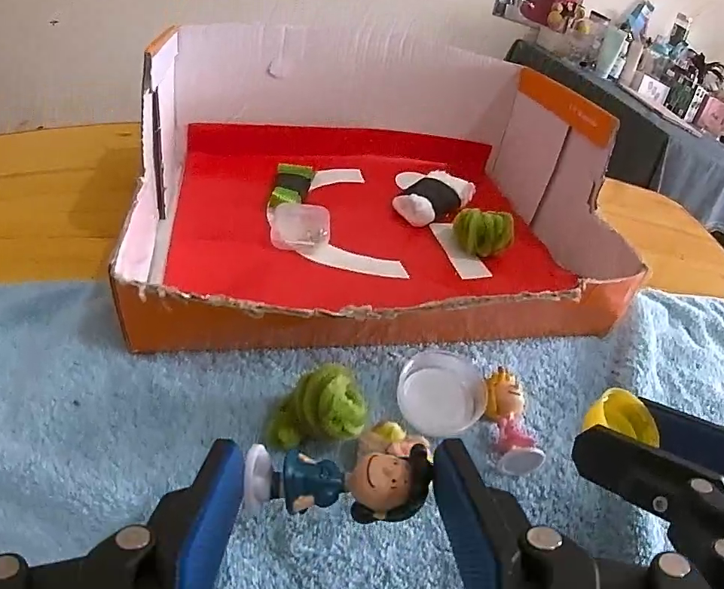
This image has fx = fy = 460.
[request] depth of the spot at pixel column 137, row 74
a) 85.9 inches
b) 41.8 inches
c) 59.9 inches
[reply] b)
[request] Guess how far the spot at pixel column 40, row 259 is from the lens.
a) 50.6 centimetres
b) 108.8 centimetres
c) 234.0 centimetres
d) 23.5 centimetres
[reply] d)
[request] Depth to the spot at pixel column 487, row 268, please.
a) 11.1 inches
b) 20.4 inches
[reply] a)
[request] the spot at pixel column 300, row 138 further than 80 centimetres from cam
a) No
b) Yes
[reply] a)
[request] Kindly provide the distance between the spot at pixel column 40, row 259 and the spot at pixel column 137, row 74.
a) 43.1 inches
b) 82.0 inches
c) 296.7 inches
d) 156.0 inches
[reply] a)
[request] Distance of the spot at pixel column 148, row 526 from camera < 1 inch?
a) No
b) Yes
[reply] a)
